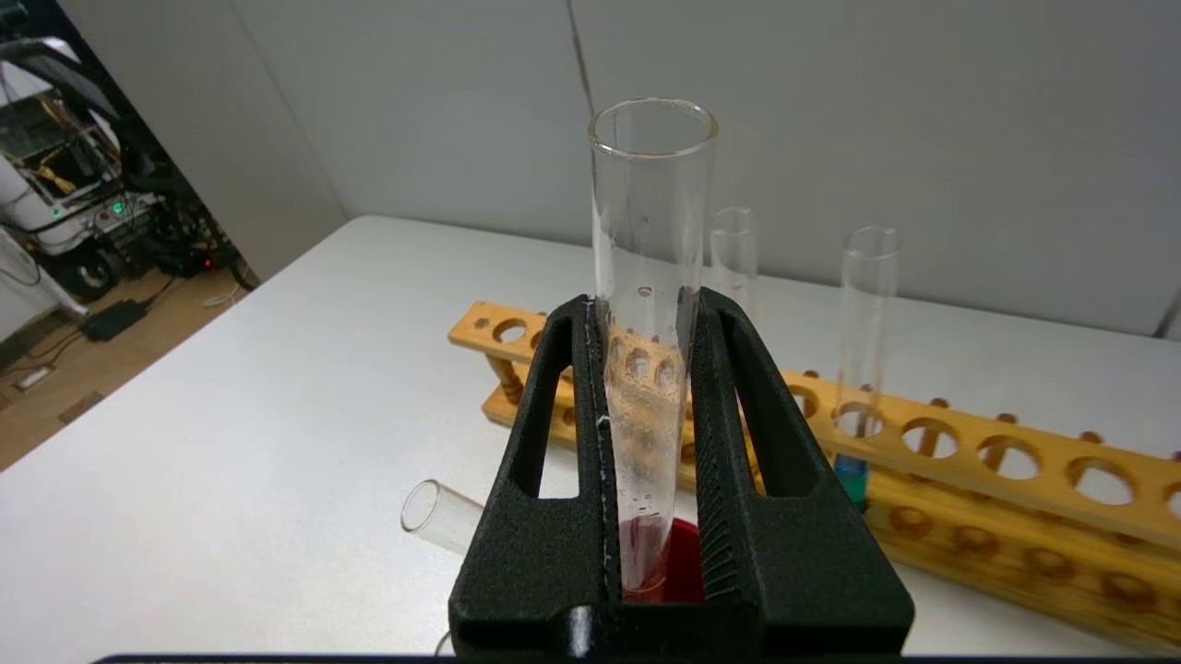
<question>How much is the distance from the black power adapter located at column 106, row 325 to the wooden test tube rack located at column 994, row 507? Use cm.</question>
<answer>approx. 283.9 centimetres</answer>
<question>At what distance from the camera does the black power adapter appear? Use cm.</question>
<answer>approx. 225.6 centimetres</answer>
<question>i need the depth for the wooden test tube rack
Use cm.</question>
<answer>approx. 30.4 centimetres</answer>
